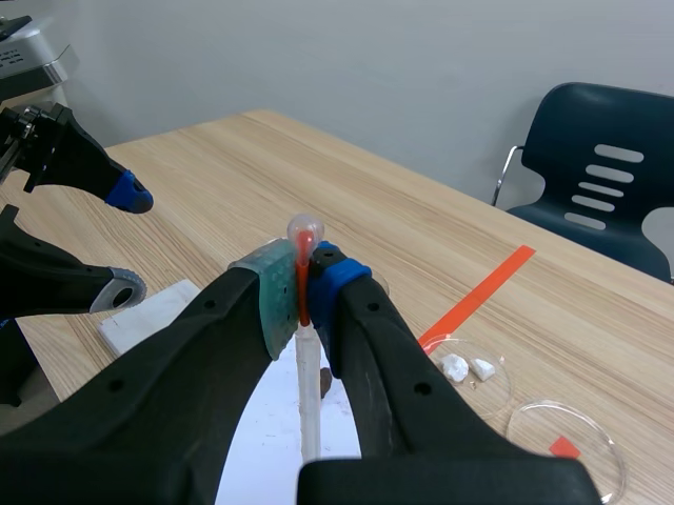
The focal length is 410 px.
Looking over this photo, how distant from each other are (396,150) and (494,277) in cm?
80.1

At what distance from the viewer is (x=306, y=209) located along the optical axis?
62.2 cm

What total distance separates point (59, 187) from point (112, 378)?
71.3 cm

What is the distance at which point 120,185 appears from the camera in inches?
11.79

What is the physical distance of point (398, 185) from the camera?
2.301 feet

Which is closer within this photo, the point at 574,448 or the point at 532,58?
the point at 574,448

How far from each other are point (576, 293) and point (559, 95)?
27.85 inches

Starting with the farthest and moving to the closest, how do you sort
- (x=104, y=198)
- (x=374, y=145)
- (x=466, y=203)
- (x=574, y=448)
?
(x=374, y=145)
(x=466, y=203)
(x=574, y=448)
(x=104, y=198)

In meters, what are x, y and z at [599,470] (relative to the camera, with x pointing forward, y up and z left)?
(0.331, -0.180, -0.209)

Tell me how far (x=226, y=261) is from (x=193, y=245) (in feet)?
0.188

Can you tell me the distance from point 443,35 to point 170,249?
2.883 ft

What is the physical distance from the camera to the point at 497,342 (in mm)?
434

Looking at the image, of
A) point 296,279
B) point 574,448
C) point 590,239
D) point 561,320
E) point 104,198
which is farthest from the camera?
point 590,239

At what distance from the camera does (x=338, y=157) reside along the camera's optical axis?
0.774m

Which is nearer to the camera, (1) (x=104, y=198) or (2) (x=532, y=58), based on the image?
(1) (x=104, y=198)

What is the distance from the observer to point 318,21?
1.036 m

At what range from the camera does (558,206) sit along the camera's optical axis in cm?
113.8

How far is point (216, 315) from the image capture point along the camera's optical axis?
0.274ft

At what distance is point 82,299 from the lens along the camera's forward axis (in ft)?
0.696

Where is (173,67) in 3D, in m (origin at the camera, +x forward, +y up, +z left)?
(1.119, 0.502, 0.467)

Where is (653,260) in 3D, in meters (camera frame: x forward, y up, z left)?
(1.012, -0.025, -0.771)

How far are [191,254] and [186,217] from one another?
0.088 metres

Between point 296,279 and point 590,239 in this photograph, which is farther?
point 590,239
